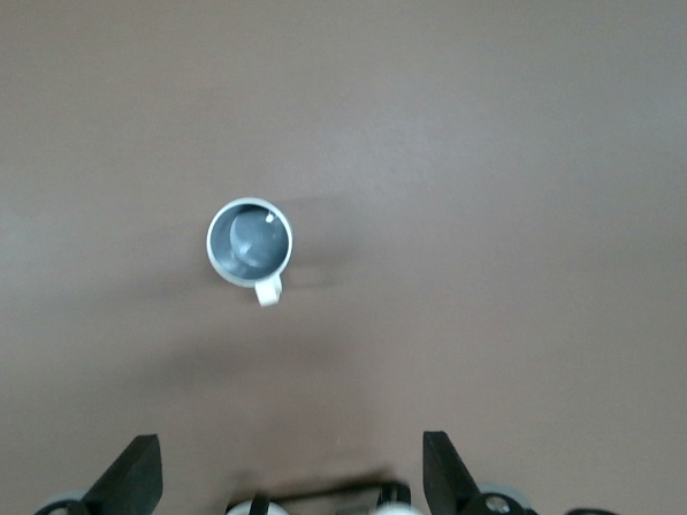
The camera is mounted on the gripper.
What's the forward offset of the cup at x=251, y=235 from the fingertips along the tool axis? ~36.9 cm
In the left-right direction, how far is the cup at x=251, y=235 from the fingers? Left 6.8 cm
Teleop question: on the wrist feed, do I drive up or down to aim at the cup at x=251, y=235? Up
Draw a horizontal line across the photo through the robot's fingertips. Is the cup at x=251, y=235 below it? No
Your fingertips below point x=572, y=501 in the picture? No
